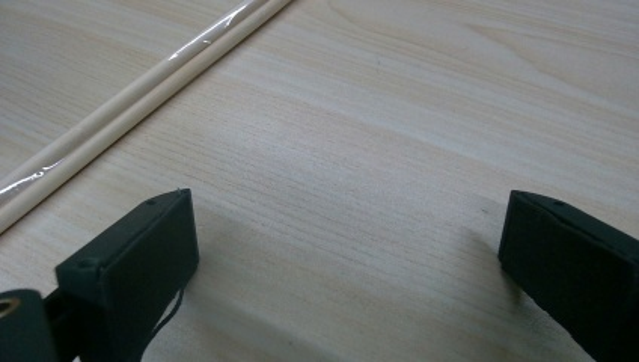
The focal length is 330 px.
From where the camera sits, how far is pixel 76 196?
0.108 meters

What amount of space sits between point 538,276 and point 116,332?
3.41 inches

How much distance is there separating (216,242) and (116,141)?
0.056 metres

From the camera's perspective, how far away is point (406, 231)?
0.103m

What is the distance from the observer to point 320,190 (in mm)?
109

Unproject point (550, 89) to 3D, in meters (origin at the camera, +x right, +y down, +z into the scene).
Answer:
(0.092, -0.036, 0.129)

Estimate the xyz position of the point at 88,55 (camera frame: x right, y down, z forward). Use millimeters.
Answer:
(-98, -53, 138)

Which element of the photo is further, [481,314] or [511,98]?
[511,98]

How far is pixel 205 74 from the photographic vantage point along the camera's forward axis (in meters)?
0.133

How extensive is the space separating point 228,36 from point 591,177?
15.0cm

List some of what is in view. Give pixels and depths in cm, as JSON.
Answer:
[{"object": "chopsticks", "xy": [136, 94], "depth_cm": 12.7}]

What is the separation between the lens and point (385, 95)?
0.128 metres

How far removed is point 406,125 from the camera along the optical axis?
12.1 centimetres

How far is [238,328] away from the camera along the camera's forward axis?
90mm

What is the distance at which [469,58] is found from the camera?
137mm

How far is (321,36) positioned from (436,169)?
77 millimetres

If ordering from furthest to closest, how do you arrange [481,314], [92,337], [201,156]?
[201,156] → [481,314] → [92,337]
